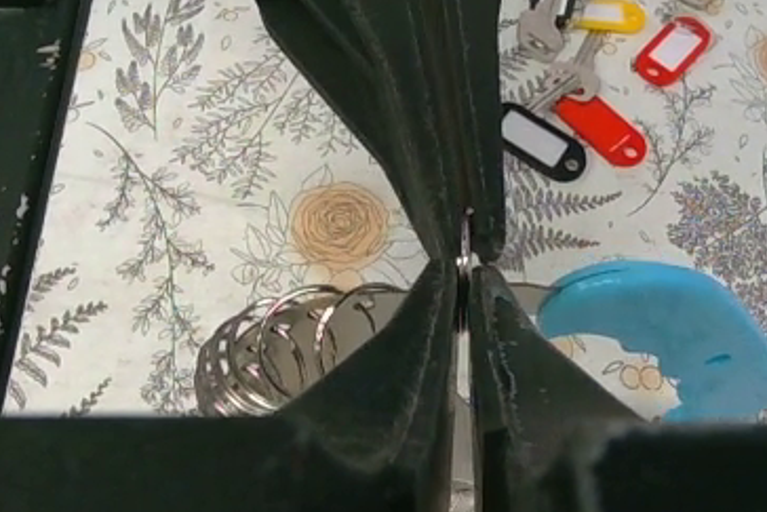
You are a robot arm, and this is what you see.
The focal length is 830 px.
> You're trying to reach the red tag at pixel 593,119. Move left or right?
Right, judging by the image.
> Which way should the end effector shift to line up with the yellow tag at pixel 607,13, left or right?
Right, that's it.
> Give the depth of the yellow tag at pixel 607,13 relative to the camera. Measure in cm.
Looks like 40.6 centimeters.
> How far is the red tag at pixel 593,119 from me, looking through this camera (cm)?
It's 37.0 centimeters away.
